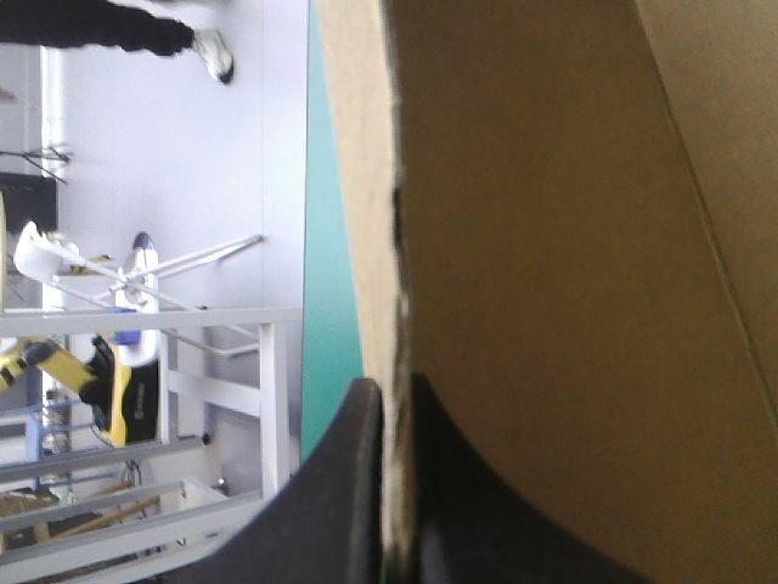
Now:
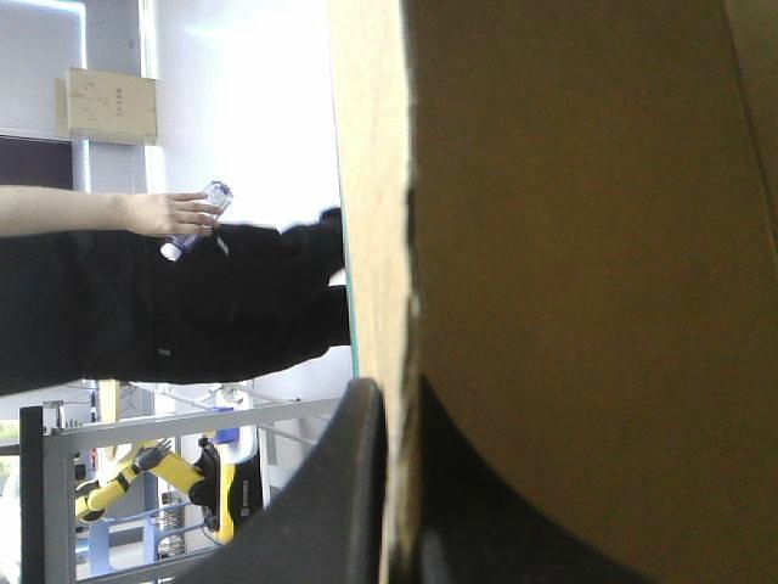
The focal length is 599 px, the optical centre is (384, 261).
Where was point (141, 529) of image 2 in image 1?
[24, 425]
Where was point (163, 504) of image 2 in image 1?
[48, 400]
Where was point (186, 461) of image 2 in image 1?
[77, 359]
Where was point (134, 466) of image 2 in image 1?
[20, 360]
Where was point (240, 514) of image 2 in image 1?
[133, 416]
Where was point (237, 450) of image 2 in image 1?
[136, 353]
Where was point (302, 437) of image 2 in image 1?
[206, 345]
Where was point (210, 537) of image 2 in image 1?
[101, 437]
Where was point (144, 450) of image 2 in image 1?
[31, 345]
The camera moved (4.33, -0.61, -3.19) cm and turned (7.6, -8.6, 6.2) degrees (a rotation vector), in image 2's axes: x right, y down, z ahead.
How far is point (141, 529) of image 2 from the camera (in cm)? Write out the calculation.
Match in image 1: (24, 425)
Lens distortion: small
Corrected for the turn = (24, 425) rotated by (-7.6, 8.6, -6.2) degrees = (146, 531)
Disparity in x = 146 - 141 = 5 px, too small to triangulate
Depth by eye ≈ 357.3 cm
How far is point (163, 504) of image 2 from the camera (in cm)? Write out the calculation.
Match in image 1: (48, 400)
Lens distortion: small
Corrected for the turn = (48, 400) rotated by (-7.6, 8.6, -6.2) degrees = (167, 505)
Disparity in x = 167 - 163 = 4 px, too small to triangulate
Depth by eye ≈ 352.0 cm
